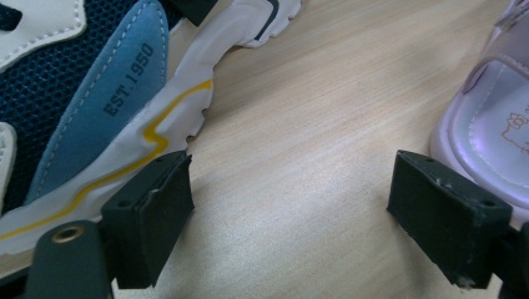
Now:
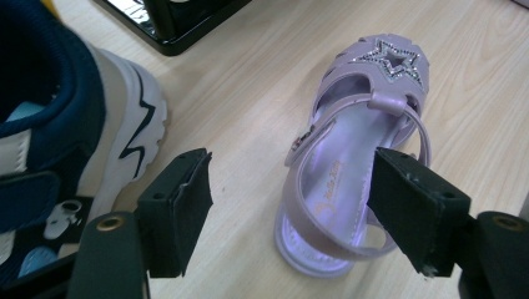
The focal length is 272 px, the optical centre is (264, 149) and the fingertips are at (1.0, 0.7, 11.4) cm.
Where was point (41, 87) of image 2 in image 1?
out of view
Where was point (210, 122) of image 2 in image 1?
[353, 18]
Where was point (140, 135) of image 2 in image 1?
out of view
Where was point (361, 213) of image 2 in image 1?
out of view
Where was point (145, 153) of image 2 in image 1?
[275, 17]
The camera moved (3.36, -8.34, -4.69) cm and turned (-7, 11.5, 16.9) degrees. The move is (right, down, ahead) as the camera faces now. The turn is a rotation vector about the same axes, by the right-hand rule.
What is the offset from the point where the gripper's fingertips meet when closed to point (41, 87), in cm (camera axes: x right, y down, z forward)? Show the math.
In image 1: out of view, so can't triangulate
Depth ≈ 12.8 cm
Right of the camera = (x - centre x) × depth / focal length = (41 - 264) × 12.8 / 272 = -10.5 cm
Down from the camera = (y - centre y) × depth / focal length = (87 - 149) × 12.8 / 272 = -2.9 cm
Offset = (right, down, depth) - fingertips = (-10.5, -2.9, 12.8) - (1.0, 0.7, 11.4) = (-11.5, -3.6, 1.4) cm
Between the fingers? no
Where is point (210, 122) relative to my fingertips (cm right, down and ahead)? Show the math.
In image 1: (353, 18)
Lens distortion: small
With the camera's turn undone = (353, 18) rotated by (7, -11.5, -16.9) degrees = (253, -34)
Disparity in y = -34 - 122 = -156 px
Pixels from centre = -34 - 149 = -183 px
Depth = (focal length × move down - pixels from centre × move ahead) / disparity = (272 × (-8.34) - (-183) × (-4.69)) / (-156) = (-2268.48 - 858.27) / (-156) = -3126.75 / (-156) = 20.0 cm
Right of the camera = (x - centre x) × depth / focal length = (210 - 264) × 20.0 / 272 = -4.0 cm
Down from the camera = (y - centre y) × depth / focal length = (122 - 149) × 20.0 / 272 = -2.0 cm
Offset = (right, down, depth) - fingertips = (-4.0, -2.0, 20.0) - (1.0, 0.7, 11.4) = (-5.0, -2.7, 8.6) cm
Between the fingers? no
